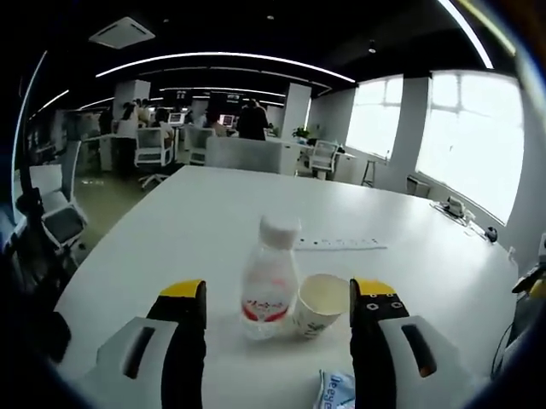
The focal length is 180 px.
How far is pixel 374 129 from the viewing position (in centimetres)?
322.5

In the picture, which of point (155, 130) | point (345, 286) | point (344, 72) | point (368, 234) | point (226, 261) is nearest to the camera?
point (345, 286)

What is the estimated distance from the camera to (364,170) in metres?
3.41

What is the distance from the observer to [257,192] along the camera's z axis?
2.144 ft

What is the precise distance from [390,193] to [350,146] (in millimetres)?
3521

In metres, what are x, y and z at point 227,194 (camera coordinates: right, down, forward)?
(-0.172, -0.026, 0.596)

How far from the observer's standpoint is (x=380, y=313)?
0.06 m

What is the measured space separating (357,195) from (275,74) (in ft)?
17.28

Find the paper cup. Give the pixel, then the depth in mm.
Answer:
(319, 304), 210 mm

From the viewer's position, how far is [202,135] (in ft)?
7.05

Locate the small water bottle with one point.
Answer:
[269,277]

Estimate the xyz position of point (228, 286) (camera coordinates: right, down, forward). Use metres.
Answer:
(-0.081, 0.137, 0.262)

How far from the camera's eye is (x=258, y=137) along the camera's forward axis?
8.399 feet

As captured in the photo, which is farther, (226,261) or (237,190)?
(237,190)

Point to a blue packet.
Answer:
(336, 391)

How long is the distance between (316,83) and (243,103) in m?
3.26

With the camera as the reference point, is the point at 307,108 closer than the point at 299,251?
No

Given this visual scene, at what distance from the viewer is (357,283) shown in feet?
0.29

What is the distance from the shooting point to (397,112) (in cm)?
252.5

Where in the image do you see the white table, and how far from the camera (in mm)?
(205, 230), 389 mm

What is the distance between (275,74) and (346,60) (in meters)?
2.37
